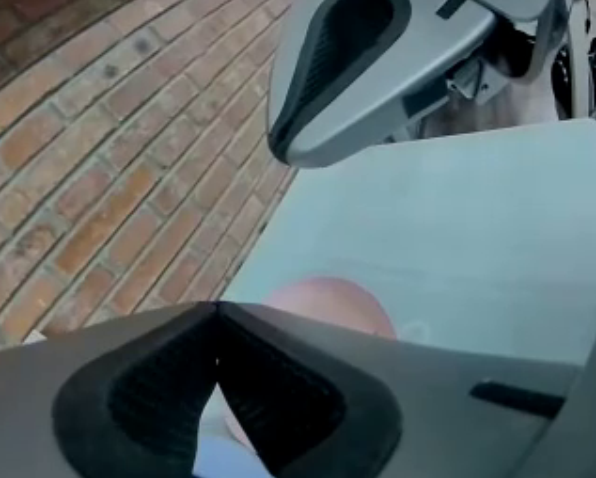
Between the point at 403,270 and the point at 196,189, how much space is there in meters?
0.425

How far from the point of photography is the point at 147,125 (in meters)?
0.470

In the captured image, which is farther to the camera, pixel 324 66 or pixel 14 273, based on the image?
pixel 14 273

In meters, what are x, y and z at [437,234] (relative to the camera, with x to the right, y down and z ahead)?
(0.231, -0.001, 0.485)

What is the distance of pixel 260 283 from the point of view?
2.037 feet

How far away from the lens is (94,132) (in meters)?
0.392

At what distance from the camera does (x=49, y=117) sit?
325mm

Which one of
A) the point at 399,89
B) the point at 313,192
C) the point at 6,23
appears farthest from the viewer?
the point at 313,192

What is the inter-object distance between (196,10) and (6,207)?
615mm

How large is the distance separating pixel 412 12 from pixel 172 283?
0.585m

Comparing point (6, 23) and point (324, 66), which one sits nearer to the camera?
point (324, 66)

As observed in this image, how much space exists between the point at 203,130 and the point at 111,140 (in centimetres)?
21.6

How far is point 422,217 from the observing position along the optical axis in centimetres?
51.8

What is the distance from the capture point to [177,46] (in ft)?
1.622

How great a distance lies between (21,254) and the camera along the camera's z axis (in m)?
0.326

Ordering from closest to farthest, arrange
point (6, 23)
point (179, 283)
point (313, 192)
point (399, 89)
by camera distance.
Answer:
1. point (399, 89)
2. point (6, 23)
3. point (179, 283)
4. point (313, 192)

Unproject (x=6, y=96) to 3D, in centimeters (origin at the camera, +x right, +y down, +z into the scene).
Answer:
(-45.2, -20.4, 26.0)

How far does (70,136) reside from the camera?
359 millimetres

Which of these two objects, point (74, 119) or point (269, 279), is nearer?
point (74, 119)

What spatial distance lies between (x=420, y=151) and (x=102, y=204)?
2.128 feet

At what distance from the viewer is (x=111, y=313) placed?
1.518 ft

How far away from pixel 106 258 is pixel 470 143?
0.727 meters

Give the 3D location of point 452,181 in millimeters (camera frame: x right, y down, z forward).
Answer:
(289, -93, 524)
